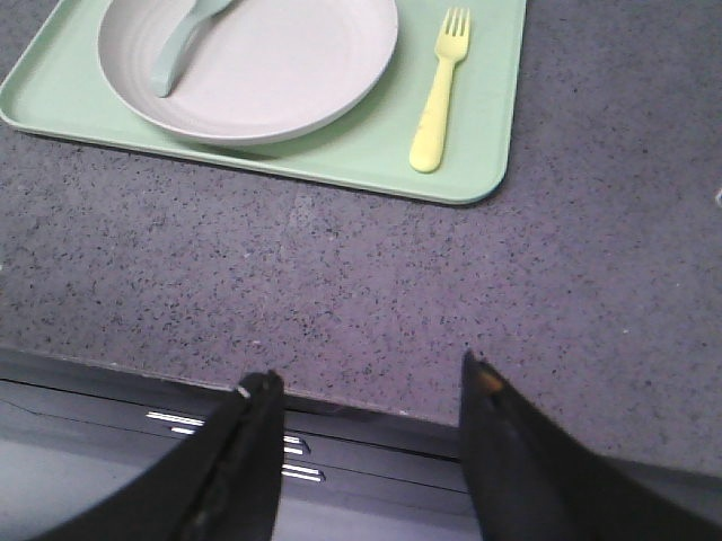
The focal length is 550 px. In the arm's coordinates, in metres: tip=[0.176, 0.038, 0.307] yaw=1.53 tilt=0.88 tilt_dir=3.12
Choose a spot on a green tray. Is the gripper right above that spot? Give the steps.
Green tray: at (56, 95)
Spot straight below the gripper: (385, 510)
Gap right in the picture ≈ -0.236 m
Gap up in the picture ≈ 0.291 m
Picture right, in the arm's axes = (cos(yaw), sin(yaw)) = (cos(1.53), sin(1.53)) = (0.041, 0.999)
Picture up, in the arm's axes = (-sin(yaw), cos(yaw)) = (-0.999, 0.041)
Move = gap right * picture right + gap up * picture up = -0.236 * (0.041, 0.999) + 0.291 * (-0.999, 0.041) = (-0.300, -0.224) m
Target = tip + move = (0.176, 0.038) + (-0.300, -0.224) = (-0.124, -0.186) m
Distance to move = sqrt((-0.300)^2 + (-0.224)^2) = 0.374 m
Lined up (within 0.02 m)? 0.374 >= 0.02, so no
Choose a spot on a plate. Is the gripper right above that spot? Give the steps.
Plate: at (276, 68)
Spot straight below the gripper: (385, 510)
Gap right in the picture ≈ -0.070 m
Gap up in the picture ≈ 0.310 m
Picture right, in the arm's axes = (cos(yaw), sin(yaw)) = (cos(1.53), sin(1.53)) = (0.041, 0.999)
Picture up, in the arm's axes = (-sin(yaw), cos(yaw)) = (-0.999, 0.041)
Move = gap right * picture right + gap up * picture up = -0.070 * (0.041, 0.999) + 0.310 * (-0.999, 0.041) = (-0.313, -0.057) m
Target = tip + move = (0.176, 0.038) + (-0.313, -0.057) = (-0.137, -0.019) m
Distance to move = sqrt((-0.313)^2 + (-0.057)^2) = 0.318 m
Lined up (within 0.02 m)? 0.318 >= 0.02, so no
